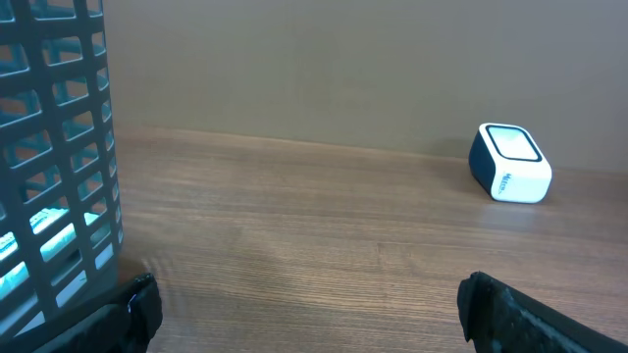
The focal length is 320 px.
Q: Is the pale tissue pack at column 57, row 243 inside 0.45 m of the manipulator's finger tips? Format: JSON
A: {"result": true}
